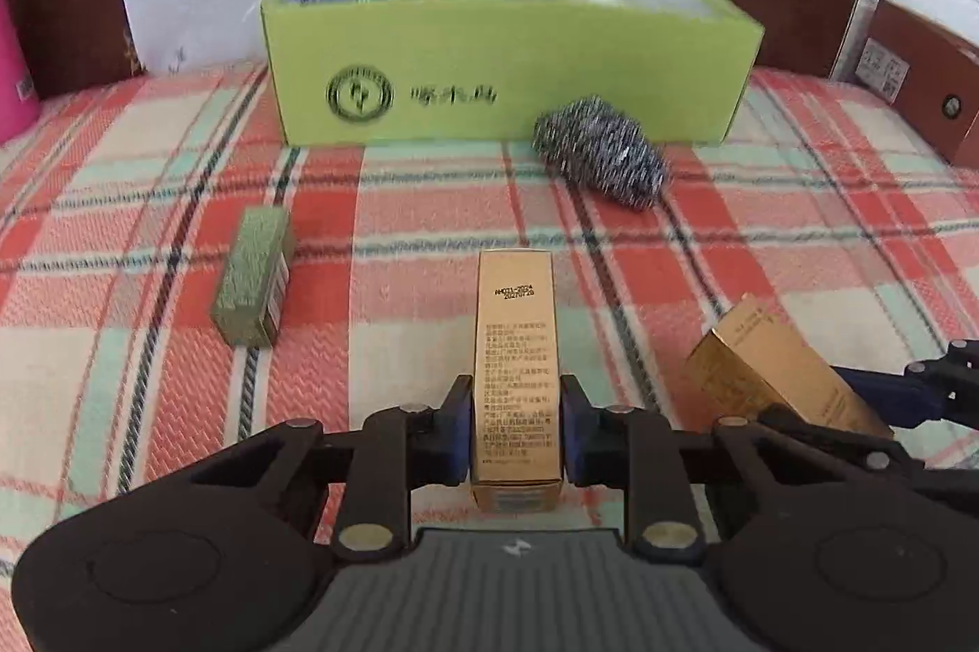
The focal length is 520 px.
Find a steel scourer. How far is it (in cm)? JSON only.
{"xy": [602, 153], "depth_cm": 25.2}
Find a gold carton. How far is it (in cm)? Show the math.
Location: (515, 347)
Edge pixels: (473, 376), (559, 376)
Apparent span = 559 - 473 = 86 px
Physical span ≈ 2.3 cm
Depth = focal length * physical span / apparent span = 520 * 2.3 / 86 = 13.9 cm
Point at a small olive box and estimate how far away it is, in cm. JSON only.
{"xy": [255, 278], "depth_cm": 18.5}
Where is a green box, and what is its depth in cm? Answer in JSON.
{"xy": [503, 84], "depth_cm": 26.7}
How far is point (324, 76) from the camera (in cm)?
24.4
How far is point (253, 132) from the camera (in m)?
0.28
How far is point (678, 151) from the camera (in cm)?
31.3
